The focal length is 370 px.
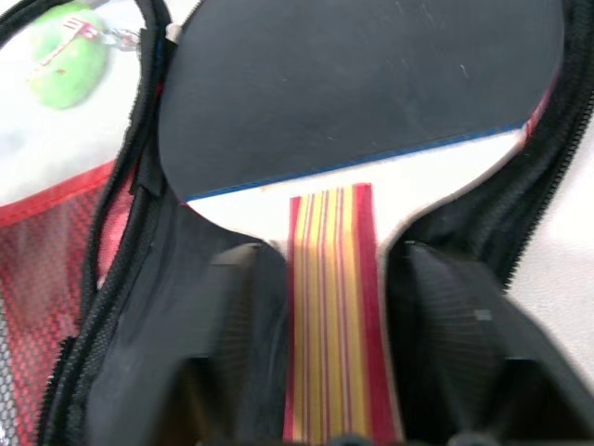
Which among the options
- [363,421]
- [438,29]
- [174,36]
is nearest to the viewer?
[363,421]

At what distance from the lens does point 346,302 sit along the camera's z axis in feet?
0.321

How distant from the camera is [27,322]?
18.5cm

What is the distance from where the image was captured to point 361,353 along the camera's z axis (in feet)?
0.303

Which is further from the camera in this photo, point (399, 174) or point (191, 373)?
point (399, 174)

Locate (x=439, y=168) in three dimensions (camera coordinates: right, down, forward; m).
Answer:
(0.041, -0.015, 0.101)

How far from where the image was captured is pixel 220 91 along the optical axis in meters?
0.144

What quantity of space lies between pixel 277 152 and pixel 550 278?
9.6 centimetres

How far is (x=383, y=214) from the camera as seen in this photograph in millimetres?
101

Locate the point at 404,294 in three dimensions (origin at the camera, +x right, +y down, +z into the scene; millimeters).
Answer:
(29, 18, 94)

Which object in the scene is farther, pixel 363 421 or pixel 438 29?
pixel 438 29

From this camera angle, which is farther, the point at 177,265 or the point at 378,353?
the point at 177,265

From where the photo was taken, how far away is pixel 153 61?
6.49 inches

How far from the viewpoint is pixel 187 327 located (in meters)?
0.066

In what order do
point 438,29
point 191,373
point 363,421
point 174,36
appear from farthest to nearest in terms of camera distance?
point 174,36, point 438,29, point 363,421, point 191,373

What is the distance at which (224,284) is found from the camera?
7.8cm

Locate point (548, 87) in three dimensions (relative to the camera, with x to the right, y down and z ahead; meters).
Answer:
(0.074, -0.039, 0.105)

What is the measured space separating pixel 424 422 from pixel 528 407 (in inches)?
1.03

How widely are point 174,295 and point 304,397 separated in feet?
0.190

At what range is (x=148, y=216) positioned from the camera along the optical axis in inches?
5.94

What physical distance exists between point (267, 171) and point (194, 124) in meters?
0.042

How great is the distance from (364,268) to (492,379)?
0.041m
